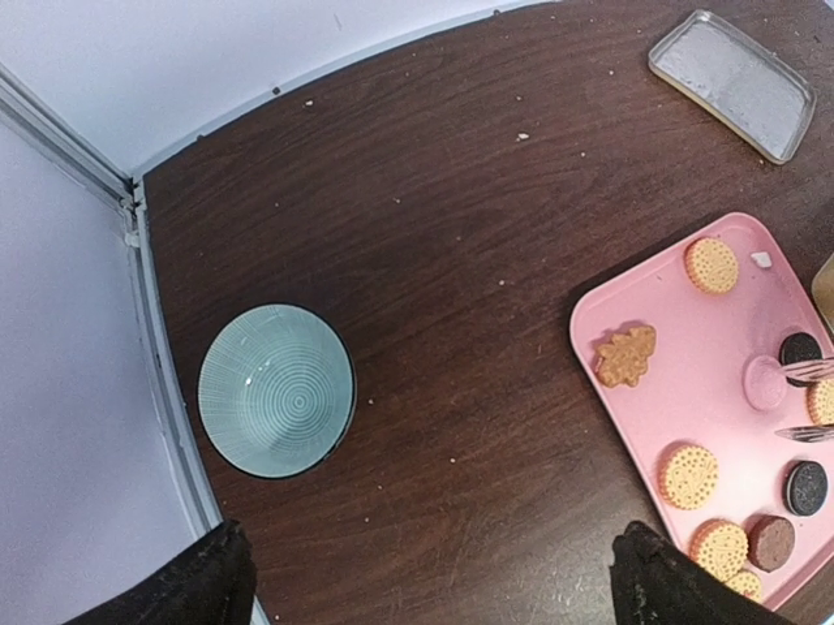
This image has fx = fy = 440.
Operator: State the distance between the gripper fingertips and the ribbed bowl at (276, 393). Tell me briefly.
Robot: The ribbed bowl lies roughly 9.1 inches from the fingertips.
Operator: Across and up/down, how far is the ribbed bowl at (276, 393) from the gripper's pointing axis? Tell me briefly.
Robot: It's 4.4 inches left and 3.1 inches down.
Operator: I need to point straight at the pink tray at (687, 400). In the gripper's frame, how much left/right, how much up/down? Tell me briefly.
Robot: Shift 7.4 inches right and 3.2 inches down.
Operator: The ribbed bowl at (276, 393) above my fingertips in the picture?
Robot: Yes.
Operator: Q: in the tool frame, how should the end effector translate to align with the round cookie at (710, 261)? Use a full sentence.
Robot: In the plane perpendicular to the gripper's axis, the tool must move to align with the round cookie at (710, 261) by 8.7 inches right and 0.4 inches up.
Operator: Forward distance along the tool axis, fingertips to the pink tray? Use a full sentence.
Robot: The gripper's remaining advance to be level with the pink tray is 6.9 inches.
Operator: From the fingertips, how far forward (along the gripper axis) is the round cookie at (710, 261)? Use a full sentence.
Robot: The approach-axis offset between the TCP and the round cookie at (710, 261) is 9.2 inches.
